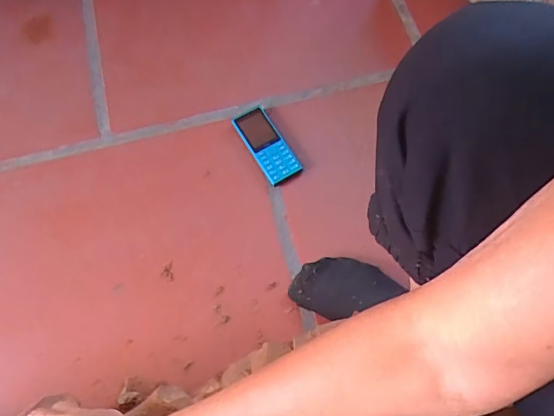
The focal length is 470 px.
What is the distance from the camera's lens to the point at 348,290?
574mm

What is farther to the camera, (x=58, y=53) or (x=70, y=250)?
(x=58, y=53)

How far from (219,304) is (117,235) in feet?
0.566

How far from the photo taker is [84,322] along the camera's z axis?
60.8 centimetres

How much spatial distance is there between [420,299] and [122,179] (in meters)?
0.515

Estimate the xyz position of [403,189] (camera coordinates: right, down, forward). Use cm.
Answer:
(7.4, -1.1, 27.0)

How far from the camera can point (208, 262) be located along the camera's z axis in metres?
0.643

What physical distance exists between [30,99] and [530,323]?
2.494 ft

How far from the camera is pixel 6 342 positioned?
2.001 ft

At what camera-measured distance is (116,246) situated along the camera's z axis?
64.0 cm

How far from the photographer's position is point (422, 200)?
263 millimetres

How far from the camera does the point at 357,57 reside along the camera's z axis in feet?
3.243

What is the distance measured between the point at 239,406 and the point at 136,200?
421 millimetres

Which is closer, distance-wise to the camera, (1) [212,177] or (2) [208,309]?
(2) [208,309]

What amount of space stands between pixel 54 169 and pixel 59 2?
1.137 ft

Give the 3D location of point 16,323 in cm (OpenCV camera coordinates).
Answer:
(-34.4, 15.2, 61.4)

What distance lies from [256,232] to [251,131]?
0.152 meters

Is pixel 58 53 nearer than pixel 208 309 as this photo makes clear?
No

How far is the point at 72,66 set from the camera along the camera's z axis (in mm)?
781

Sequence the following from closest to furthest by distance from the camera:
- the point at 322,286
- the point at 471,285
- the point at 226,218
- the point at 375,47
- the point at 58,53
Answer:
the point at 471,285, the point at 322,286, the point at 226,218, the point at 58,53, the point at 375,47

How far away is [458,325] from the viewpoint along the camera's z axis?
0.240 m

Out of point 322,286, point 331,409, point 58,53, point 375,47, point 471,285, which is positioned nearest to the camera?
point 471,285

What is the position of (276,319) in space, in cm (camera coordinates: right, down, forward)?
(0.0, 14.4, 60.2)
